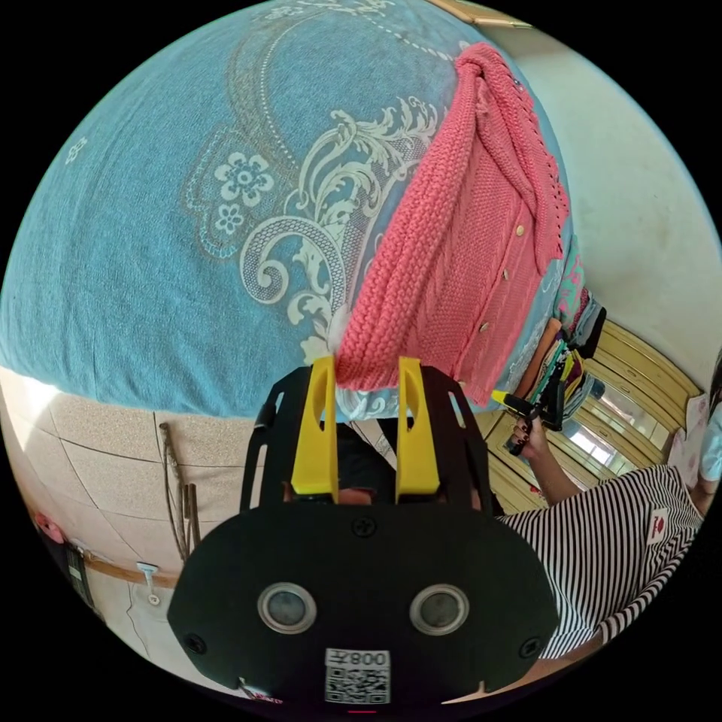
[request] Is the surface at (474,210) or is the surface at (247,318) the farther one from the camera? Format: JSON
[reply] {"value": "surface at (474,210)"}
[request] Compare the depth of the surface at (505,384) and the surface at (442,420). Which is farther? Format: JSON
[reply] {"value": "surface at (505,384)"}
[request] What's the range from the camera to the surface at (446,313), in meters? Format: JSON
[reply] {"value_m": 0.233}
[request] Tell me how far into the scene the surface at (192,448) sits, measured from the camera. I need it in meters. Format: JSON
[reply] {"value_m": 0.650}
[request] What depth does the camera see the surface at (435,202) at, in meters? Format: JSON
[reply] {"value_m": 0.140}
